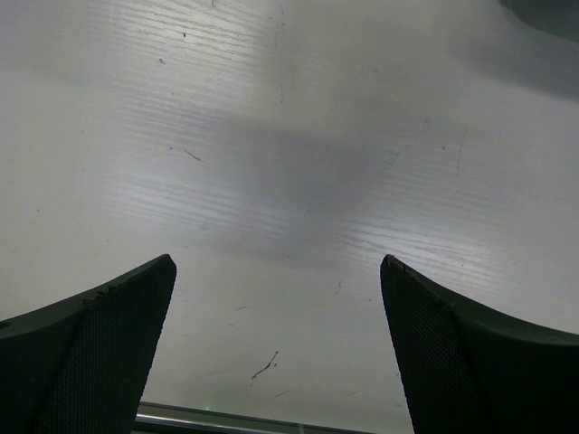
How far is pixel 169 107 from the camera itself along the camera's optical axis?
8.55 inches

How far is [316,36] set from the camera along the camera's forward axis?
203 mm

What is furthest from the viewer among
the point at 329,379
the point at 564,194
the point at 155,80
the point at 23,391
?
the point at 329,379

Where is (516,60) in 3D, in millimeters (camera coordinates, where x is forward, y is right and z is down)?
(212, 137, -97)

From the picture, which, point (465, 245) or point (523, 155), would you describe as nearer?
point (523, 155)

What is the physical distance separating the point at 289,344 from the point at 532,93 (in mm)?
254

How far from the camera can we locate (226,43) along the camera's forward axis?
203 millimetres

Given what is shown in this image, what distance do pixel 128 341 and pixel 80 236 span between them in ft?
0.586

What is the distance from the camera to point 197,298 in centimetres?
27.9

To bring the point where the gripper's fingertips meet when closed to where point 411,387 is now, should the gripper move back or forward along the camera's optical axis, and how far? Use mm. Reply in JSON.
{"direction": "back", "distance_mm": 40}

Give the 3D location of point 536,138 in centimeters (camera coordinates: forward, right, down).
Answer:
(23.4, 16.4, -5.4)

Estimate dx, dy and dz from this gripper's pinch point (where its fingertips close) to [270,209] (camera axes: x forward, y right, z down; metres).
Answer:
(0.099, -0.008, -0.024)

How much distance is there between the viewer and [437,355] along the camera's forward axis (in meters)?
0.090

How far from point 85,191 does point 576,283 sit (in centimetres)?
38.2

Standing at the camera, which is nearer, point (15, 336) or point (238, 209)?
point (15, 336)

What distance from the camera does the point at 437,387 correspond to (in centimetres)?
9.1

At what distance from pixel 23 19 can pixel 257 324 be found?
0.821 feet

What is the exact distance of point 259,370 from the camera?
31.5 centimetres

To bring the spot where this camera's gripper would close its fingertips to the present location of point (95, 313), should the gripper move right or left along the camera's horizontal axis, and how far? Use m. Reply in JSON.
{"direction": "left", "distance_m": 0.043}

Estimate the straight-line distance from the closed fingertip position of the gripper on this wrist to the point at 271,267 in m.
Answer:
0.121

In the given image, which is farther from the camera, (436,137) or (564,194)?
(564,194)

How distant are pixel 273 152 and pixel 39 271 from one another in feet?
0.649

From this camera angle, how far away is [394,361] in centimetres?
31.6

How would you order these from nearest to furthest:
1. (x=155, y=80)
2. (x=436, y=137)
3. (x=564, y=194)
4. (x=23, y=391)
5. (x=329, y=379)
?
(x=23, y=391) → (x=155, y=80) → (x=436, y=137) → (x=564, y=194) → (x=329, y=379)

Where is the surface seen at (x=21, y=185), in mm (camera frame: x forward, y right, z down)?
(235, -179, -23)

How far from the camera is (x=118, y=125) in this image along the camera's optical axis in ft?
0.724

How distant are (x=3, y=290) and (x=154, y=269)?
0.740ft
